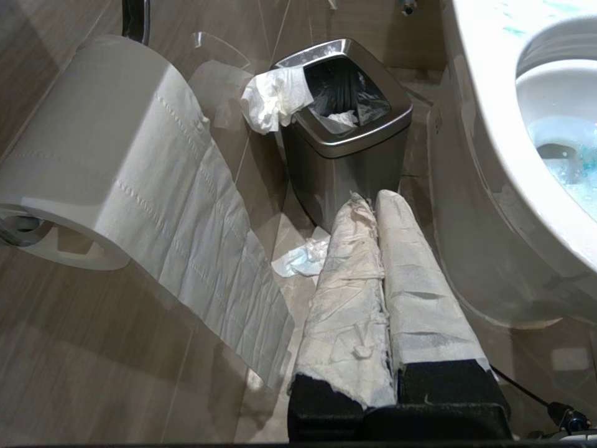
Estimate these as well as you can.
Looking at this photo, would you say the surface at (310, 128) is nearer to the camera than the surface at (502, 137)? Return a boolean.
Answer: false
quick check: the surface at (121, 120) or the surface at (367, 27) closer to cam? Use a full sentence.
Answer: From the camera's viewpoint, the closer of the surface at (121, 120) and the surface at (367, 27) is the surface at (121, 120).
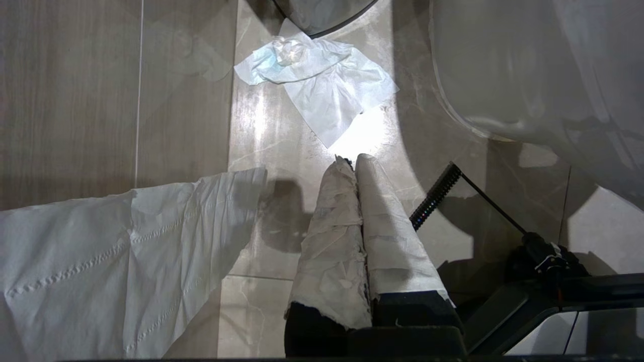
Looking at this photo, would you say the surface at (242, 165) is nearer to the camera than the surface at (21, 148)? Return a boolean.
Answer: false
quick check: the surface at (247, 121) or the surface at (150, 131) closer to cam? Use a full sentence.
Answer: From the camera's viewpoint, the closer of the surface at (247, 121) and the surface at (150, 131) is the surface at (150, 131).
